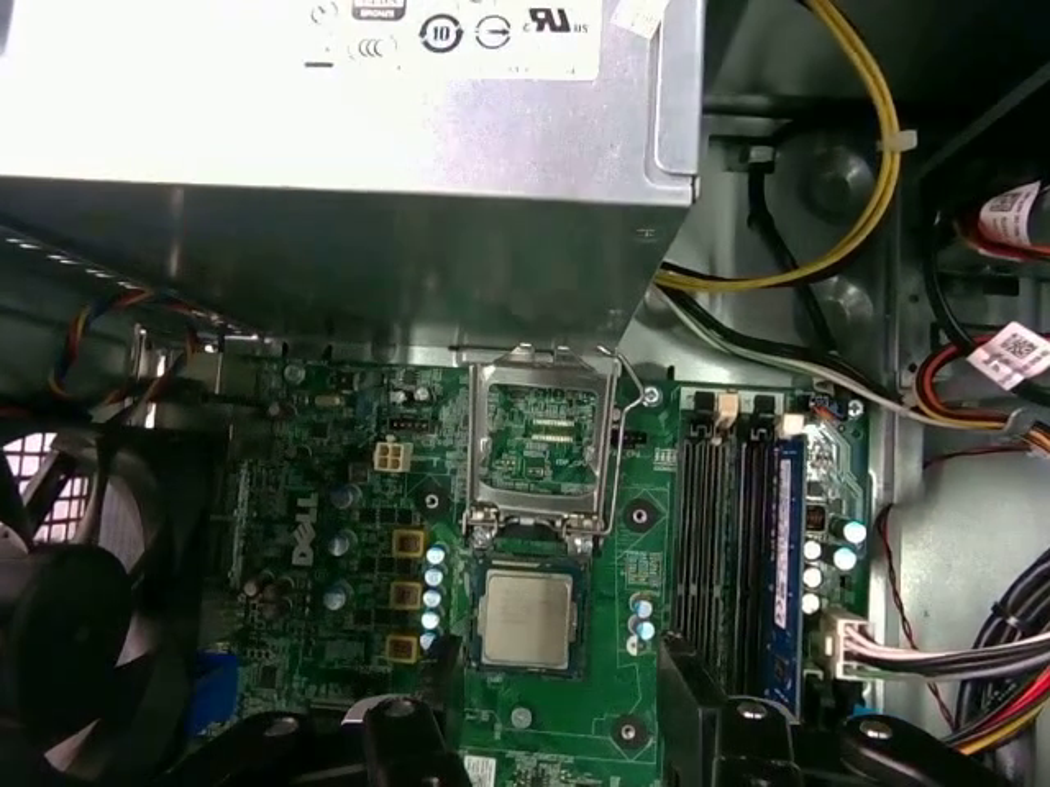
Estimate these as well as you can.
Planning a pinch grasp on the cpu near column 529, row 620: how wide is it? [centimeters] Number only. 3.0
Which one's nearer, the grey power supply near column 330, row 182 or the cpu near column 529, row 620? grey power supply
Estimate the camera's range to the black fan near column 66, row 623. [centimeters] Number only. 13.8
